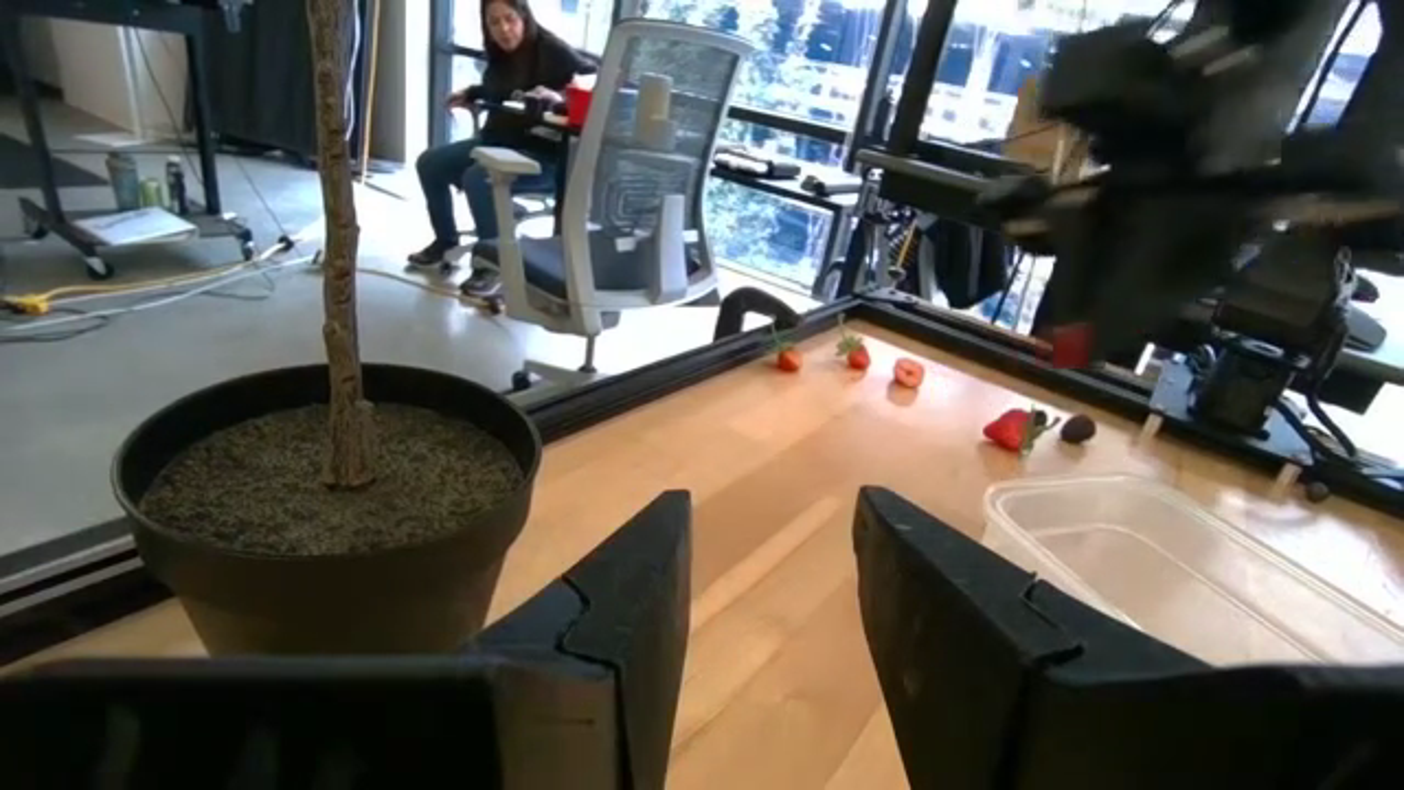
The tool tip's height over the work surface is 18 centimetres.
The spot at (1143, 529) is 7 centimetres above the work surface.
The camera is 24 centimetres above the work surface.
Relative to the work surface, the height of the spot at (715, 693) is 0 centimetres.
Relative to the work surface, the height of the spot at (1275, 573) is 8 centimetres.
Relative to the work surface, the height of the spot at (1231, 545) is 8 centimetres.
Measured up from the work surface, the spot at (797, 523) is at 0 centimetres.
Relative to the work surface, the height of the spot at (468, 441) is 9 centimetres.
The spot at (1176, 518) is 8 centimetres above the work surface.
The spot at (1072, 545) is 6 centimetres above the work surface.
